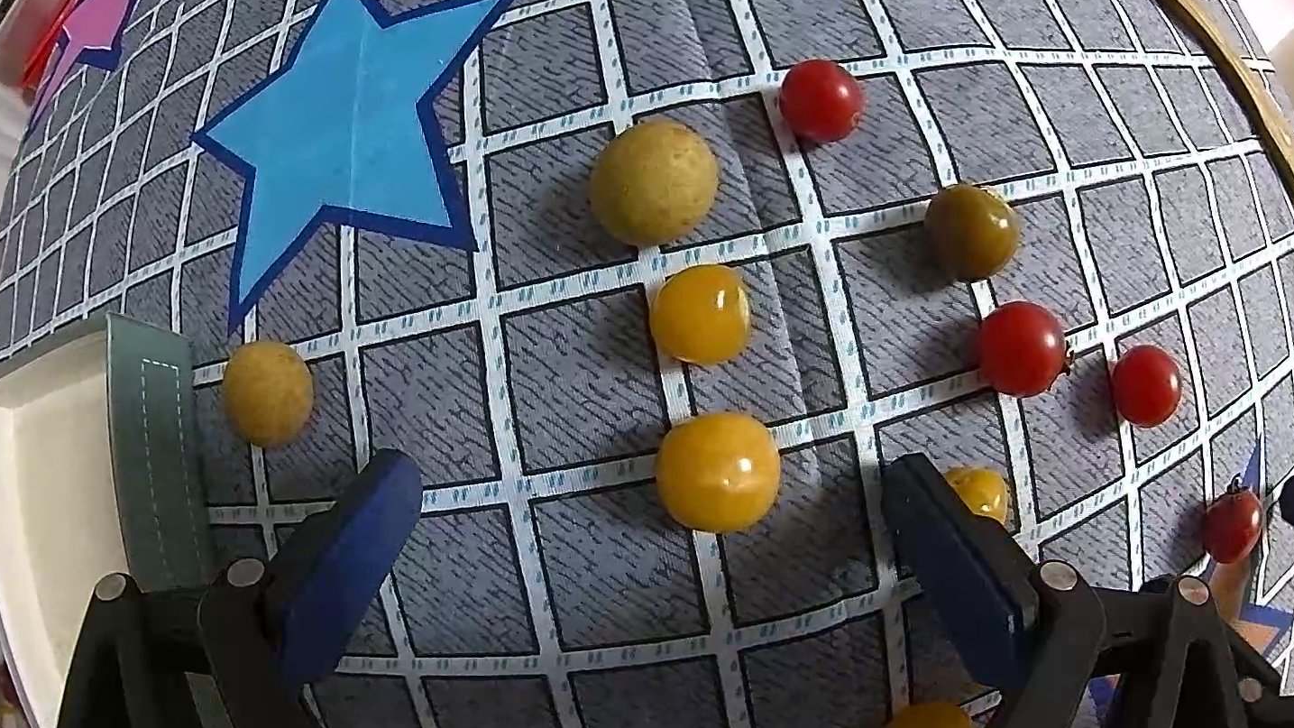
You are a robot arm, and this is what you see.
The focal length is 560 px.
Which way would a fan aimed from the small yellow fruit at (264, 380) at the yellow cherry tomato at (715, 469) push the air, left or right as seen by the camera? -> right
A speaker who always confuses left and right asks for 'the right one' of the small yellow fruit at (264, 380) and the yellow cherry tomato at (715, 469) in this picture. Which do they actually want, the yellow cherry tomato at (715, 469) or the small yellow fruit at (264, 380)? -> the small yellow fruit
